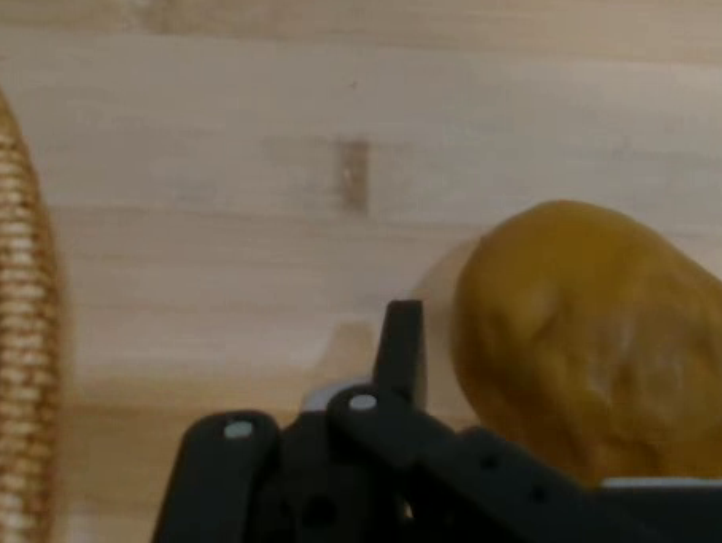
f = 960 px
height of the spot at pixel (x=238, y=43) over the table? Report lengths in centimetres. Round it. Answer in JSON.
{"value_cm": 0}
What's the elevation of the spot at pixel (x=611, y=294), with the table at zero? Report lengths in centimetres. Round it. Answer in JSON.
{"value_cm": 5}
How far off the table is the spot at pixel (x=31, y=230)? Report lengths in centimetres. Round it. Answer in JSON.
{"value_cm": 8}
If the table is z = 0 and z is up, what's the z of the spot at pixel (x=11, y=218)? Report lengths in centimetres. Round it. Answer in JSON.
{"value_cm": 8}
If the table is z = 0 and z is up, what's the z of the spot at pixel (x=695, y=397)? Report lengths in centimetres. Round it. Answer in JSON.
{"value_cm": 6}
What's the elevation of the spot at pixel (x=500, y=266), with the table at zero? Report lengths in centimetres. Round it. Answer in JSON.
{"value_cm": 5}
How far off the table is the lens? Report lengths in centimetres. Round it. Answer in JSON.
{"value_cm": 24}
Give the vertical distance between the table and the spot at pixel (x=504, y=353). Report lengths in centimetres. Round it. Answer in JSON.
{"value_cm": 5}
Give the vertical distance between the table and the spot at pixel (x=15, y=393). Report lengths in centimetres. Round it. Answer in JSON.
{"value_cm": 8}
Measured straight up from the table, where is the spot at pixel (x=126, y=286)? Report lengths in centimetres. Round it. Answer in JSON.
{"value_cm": 0}
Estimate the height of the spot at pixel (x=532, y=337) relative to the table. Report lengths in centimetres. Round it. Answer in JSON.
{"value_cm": 5}
